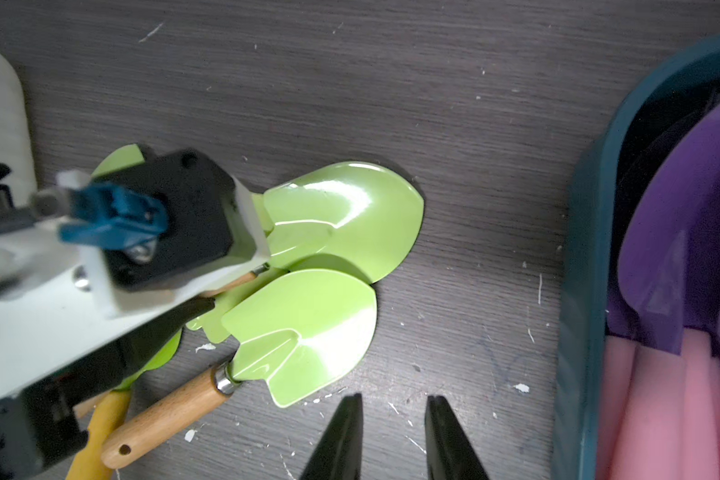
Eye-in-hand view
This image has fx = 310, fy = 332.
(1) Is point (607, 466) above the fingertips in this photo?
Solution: No
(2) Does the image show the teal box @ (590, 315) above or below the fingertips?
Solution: Above
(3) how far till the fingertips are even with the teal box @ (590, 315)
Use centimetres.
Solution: 2.9cm
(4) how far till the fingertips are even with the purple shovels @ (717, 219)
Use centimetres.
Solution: 5.6cm
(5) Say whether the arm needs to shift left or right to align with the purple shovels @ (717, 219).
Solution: Right
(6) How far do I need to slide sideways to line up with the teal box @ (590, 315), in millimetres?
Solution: 71mm right
